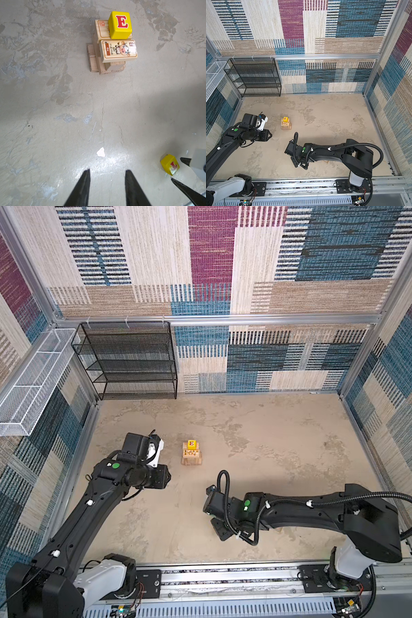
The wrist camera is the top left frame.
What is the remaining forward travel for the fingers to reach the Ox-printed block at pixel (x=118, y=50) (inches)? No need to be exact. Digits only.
5
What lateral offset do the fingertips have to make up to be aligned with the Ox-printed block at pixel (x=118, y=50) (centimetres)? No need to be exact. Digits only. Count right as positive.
+2
